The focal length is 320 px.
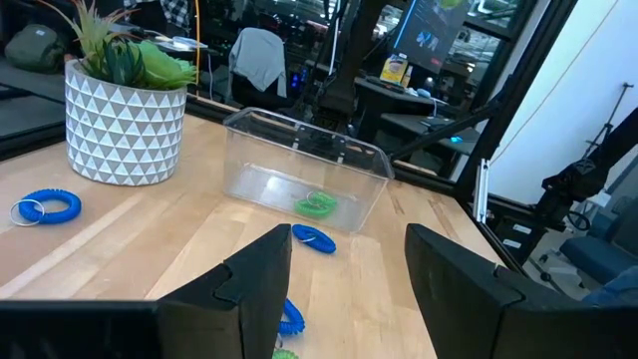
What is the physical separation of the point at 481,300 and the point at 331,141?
0.502 meters

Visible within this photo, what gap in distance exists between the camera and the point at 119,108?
35.8 centimetres

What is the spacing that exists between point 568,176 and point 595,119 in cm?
270.1

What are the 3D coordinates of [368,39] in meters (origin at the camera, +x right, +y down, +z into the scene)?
(0.091, -0.280, 0.626)

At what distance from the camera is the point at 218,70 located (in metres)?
2.998

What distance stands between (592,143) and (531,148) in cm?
61.7

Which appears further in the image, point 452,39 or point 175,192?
point 452,39

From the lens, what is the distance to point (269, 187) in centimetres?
44.3

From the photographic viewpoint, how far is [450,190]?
2.559 feet

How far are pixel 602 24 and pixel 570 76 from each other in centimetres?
38.1

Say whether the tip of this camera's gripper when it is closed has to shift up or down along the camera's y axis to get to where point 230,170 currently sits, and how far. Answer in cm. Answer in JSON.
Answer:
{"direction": "up", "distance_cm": 3.7}

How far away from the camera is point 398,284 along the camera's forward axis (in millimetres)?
397

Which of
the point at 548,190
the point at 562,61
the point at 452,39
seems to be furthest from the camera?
the point at 562,61

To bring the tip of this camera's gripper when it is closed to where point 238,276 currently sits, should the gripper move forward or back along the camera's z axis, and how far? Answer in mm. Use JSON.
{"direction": "back", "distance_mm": 43}

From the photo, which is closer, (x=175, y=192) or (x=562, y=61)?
(x=175, y=192)

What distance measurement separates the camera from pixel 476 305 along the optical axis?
0.067m

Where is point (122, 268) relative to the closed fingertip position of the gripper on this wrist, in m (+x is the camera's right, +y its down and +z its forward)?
(-0.190, 0.058, 0.178)

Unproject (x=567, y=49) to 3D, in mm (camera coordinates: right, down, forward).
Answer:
(1855, -1010, 2406)

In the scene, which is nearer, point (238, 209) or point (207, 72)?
point (238, 209)

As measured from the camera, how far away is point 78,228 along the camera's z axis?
315mm

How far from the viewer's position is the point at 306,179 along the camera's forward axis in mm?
430

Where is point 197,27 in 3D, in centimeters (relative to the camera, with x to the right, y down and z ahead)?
(-100.0, -125.8, 258.6)

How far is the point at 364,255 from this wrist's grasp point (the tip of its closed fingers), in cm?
33.3

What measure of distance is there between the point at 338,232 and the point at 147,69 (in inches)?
12.53

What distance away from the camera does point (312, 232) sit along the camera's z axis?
425 mm

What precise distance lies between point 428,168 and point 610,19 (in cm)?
246.9

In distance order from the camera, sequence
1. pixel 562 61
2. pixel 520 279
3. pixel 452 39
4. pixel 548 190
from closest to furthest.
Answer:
pixel 520 279 → pixel 548 190 → pixel 452 39 → pixel 562 61
